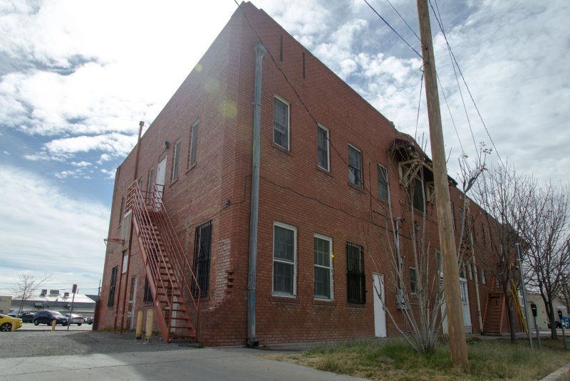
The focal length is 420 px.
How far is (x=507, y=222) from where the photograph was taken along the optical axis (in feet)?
49.0

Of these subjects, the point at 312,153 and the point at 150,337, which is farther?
the point at 312,153

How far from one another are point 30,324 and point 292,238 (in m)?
44.9

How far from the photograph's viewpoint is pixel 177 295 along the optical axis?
35.3ft

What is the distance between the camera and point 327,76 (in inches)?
566

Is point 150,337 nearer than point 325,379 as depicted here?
No

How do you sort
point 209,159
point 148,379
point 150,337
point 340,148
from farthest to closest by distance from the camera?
point 340,148
point 209,159
point 150,337
point 148,379

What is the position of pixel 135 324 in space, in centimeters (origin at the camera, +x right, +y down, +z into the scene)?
(-528, 472, 1483)

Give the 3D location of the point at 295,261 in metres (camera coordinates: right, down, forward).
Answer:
(0.27, 1.84, 10.88)

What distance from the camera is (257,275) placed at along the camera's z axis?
9.66m

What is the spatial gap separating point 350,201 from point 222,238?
5.30 m

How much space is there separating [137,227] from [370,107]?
9717 millimetres

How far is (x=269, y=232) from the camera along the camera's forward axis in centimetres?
1027

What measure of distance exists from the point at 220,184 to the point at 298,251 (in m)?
2.68

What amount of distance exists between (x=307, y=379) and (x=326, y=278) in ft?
21.1

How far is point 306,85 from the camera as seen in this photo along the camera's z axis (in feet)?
43.2

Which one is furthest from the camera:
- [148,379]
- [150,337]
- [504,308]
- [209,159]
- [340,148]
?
[504,308]

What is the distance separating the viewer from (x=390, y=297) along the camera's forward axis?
14.2m

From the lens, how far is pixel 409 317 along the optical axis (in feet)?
26.0

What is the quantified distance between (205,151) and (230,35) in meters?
3.31

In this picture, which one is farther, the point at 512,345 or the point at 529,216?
the point at 529,216

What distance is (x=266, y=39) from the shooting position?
11898mm

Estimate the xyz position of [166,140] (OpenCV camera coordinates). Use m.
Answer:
(-4.39, -1.85, 15.58)
